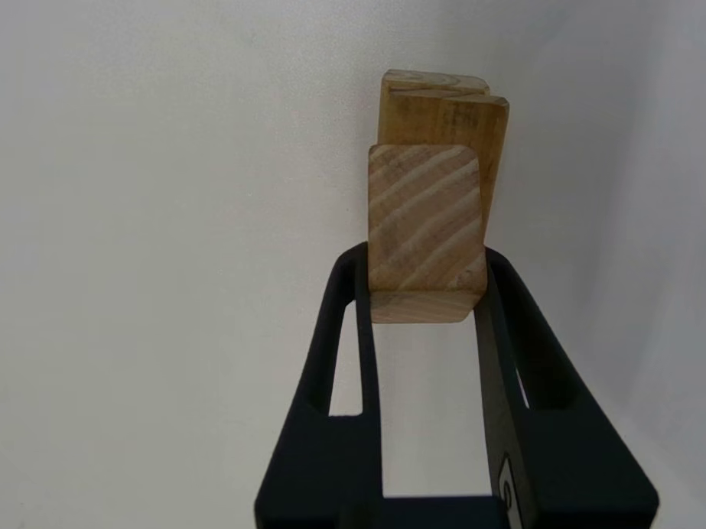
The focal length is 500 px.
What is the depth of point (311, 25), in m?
0.15
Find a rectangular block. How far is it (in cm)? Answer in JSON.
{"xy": [427, 264], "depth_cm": 10.8}
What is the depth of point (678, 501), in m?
0.23
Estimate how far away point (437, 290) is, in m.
0.11
